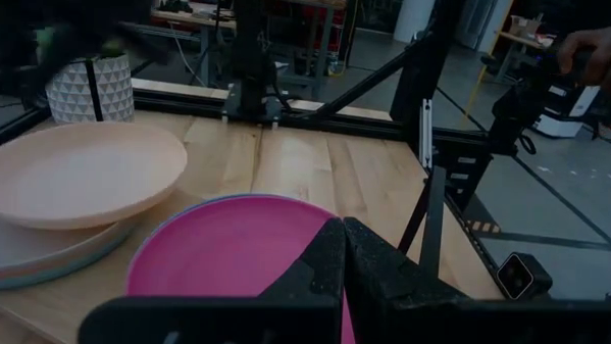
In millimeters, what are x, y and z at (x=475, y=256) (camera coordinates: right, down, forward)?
(249, 124, 469)

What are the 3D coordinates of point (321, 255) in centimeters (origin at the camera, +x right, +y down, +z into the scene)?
(0.4, 1.9, 7.6)

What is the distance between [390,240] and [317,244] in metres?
0.412

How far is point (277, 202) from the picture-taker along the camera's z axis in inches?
14.00

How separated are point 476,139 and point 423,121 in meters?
0.206

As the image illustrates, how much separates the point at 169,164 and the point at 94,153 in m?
0.105

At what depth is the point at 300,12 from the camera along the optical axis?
11.684 feet

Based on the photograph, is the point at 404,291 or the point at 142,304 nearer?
the point at 142,304

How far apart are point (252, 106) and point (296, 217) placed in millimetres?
437

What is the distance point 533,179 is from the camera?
10.048 feet

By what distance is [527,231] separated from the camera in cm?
229.5

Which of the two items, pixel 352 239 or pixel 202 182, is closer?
pixel 352 239

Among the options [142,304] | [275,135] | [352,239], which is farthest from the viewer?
[275,135]

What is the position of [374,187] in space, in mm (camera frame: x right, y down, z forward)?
(126, 28, 597)

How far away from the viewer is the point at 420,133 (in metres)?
0.738

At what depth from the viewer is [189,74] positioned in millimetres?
3461

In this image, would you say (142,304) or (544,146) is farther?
(544,146)

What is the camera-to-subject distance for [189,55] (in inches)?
134.11

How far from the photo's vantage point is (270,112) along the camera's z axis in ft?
2.490

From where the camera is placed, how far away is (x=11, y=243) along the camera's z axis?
0.314 meters

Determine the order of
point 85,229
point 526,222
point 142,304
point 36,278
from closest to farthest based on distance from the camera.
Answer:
point 142,304 → point 36,278 → point 85,229 → point 526,222

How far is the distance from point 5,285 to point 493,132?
939 millimetres

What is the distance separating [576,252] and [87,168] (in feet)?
9.253
